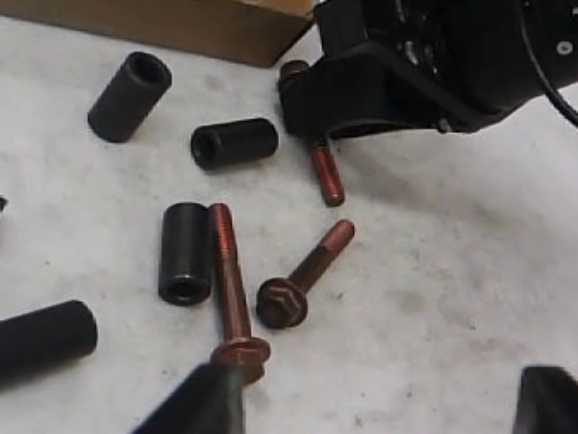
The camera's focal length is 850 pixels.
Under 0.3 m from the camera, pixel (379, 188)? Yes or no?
No.
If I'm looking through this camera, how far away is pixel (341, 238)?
Roughly 0.356 m.
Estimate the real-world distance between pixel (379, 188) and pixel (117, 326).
Roughly 0.164 m.
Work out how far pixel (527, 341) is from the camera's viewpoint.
Roughly 0.404 m.
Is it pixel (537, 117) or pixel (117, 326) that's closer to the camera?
Pixel (117, 326).
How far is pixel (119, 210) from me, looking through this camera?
Roughly 0.309 m.
